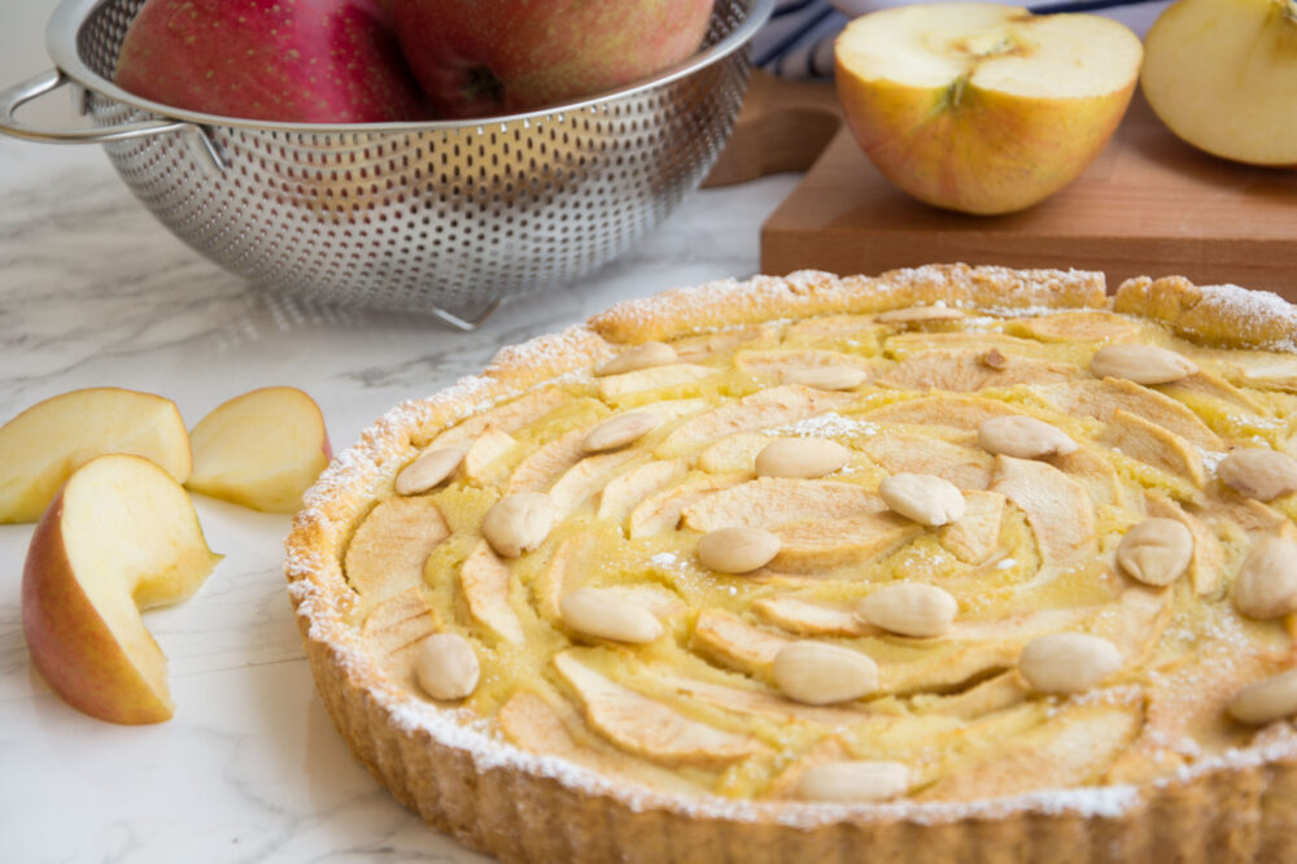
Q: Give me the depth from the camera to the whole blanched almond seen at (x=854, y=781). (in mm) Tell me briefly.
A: Maybe 415 mm.
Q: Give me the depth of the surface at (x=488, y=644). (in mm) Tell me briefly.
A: Maybe 469 mm.
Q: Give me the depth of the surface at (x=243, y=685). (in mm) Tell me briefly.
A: Maybe 499 mm.
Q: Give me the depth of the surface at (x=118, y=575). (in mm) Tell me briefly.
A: Maybe 505 mm.
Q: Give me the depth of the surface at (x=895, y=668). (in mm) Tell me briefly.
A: Maybe 442 mm.
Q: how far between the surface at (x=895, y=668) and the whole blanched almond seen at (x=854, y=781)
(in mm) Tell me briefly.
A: I get 35 mm.
